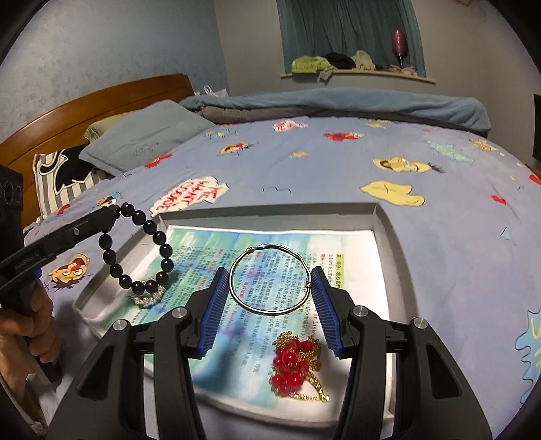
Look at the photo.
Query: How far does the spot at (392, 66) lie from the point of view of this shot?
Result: Looks like 1.531 m.
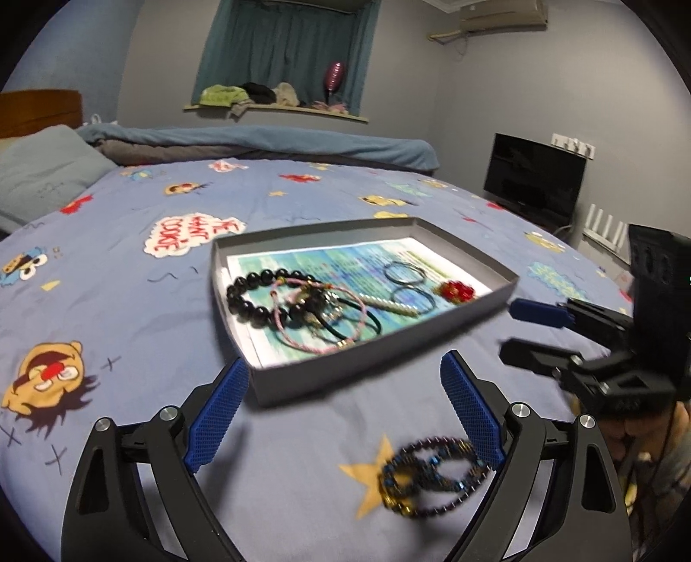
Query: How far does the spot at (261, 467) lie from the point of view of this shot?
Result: Looks like 0.108 m.
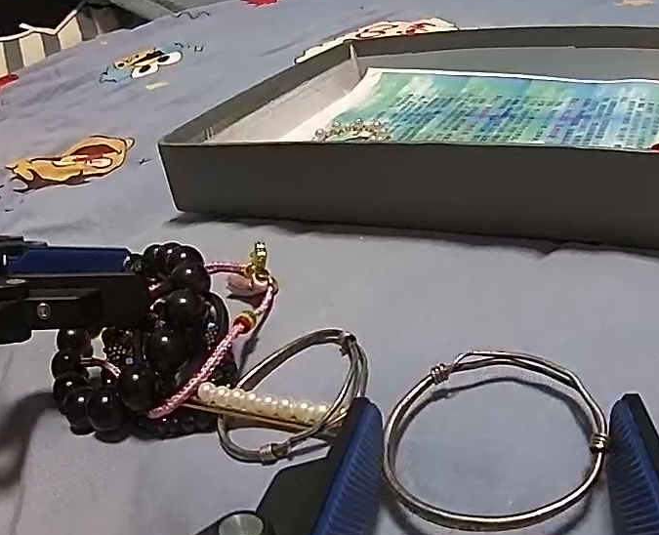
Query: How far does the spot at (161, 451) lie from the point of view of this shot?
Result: Looks like 0.166 m.
